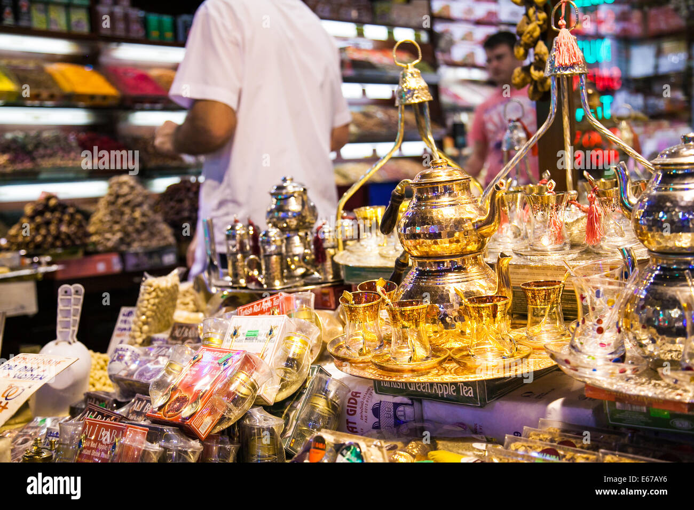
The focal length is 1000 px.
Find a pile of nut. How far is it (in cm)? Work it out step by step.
Position in the image: (127, 218)
Edges: (99, 199), (166, 246)
Span in the image = √((166 − 99)² + (246 − 199)²) = 82 px
Real span ≈ 30.8 cm
Distance from the camera = focal length × real span ÷ span in the image = 1000 × 30.8 ÷ 82 = 375.6 cm
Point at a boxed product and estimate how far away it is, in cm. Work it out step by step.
Position in the image: (196, 392)
Edges: (175, 425), (222, 348)
Span in the image = √((222 − 175)² + (425 − 348)²) = 90 px
Real span ≈ 13.5 cm
Distance from the camera = focal length × real span ÷ span in the image = 1000 × 13.5 ÷ 90 = 150.0 cm
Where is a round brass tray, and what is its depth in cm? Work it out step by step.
Position in the image: (451, 369)
Edges: (340, 369), (555, 366)
Span in the image = √((555 − 340)² + (369 − 366)²) = 215 px
Real span ≈ 29.8 cm
Distance from the camera = focal length × real span ÷ span in the image = 1000 × 29.8 ÷ 215 = 138.6 cm
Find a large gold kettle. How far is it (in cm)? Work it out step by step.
Position in the image: (446, 241)
Edges: (432, 162), (455, 344)
Span in the image = √((455 − 432)² + (344 − 162)²) = 183 px
Real span ≈ 27.9 cm
Distance from the camera = focal length × real span ÷ span in the image = 1000 × 27.9 ÷ 183 = 152.5 cm
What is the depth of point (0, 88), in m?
3.765
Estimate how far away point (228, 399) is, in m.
1.478
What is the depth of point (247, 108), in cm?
249.0
